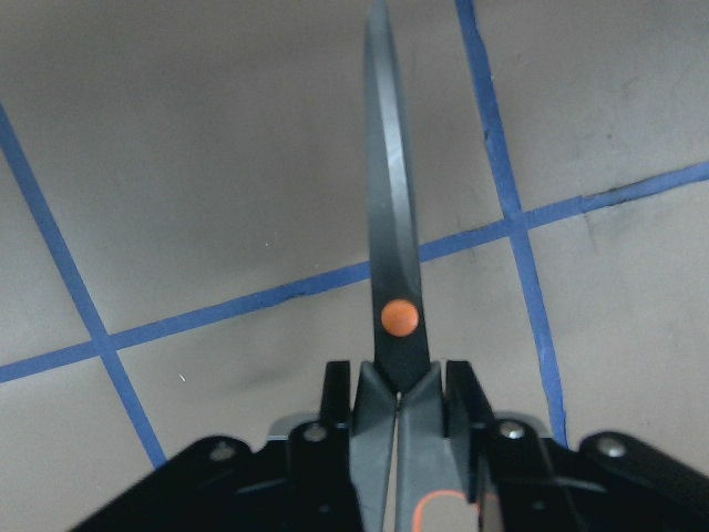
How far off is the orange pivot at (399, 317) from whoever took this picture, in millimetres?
Approximately 141 millimetres
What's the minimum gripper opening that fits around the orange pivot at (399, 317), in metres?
Approximately 0.011 metres
